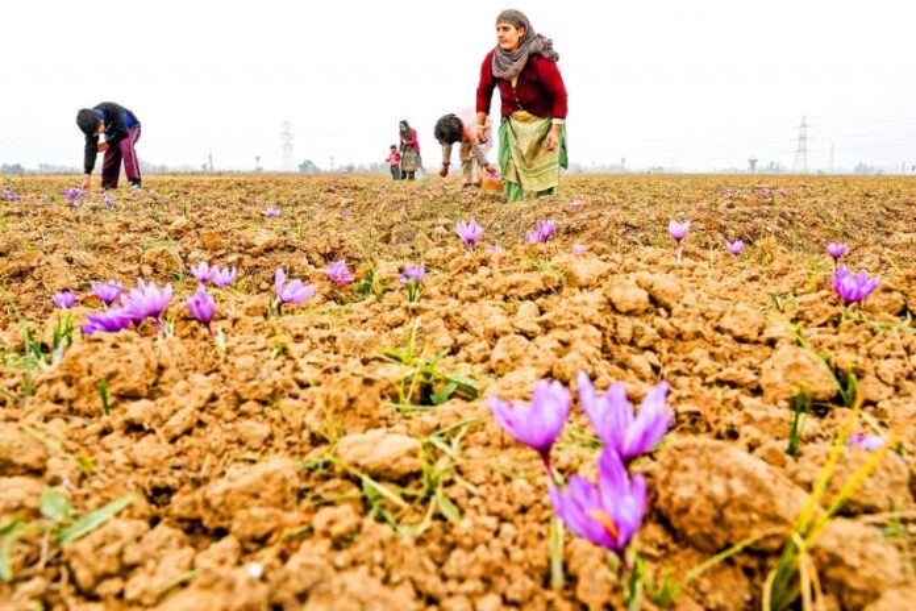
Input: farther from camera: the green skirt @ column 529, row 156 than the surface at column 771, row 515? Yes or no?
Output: yes
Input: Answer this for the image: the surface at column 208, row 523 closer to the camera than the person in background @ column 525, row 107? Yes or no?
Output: yes
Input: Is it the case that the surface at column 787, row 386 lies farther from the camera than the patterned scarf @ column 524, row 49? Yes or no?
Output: no
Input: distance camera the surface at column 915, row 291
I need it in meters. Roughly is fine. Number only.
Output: 2.0
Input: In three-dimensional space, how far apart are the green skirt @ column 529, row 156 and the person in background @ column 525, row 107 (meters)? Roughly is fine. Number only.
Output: 0.4
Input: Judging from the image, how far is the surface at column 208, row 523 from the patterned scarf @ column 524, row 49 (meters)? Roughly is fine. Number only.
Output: 3.7
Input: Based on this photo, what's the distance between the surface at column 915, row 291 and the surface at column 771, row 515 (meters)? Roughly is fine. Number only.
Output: 1.1
